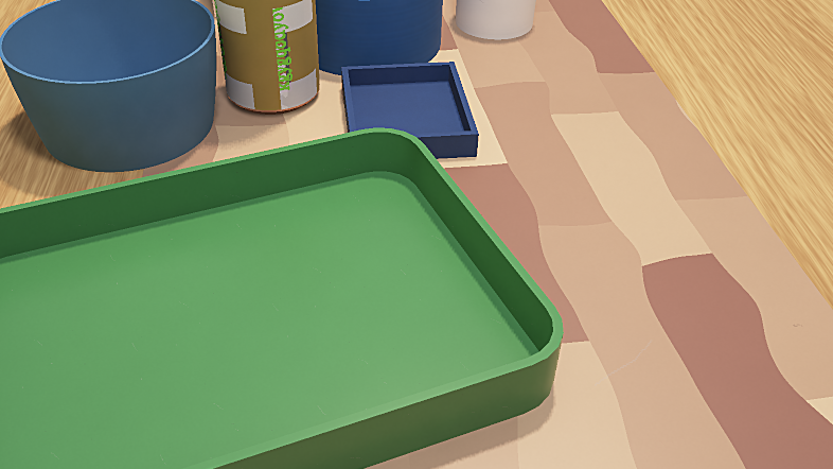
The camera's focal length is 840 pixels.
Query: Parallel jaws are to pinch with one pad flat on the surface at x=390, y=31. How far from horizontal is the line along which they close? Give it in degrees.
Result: 0
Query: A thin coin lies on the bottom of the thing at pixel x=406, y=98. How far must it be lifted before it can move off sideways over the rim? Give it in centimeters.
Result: 1.0
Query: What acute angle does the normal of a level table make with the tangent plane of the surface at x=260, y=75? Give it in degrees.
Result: 0
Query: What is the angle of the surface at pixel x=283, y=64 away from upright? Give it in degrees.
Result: 0
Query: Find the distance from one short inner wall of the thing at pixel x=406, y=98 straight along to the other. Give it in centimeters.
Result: 7.1
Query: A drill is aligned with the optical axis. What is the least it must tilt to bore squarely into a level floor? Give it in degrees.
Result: 51
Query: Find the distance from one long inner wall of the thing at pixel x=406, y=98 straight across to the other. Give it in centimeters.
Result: 5.8
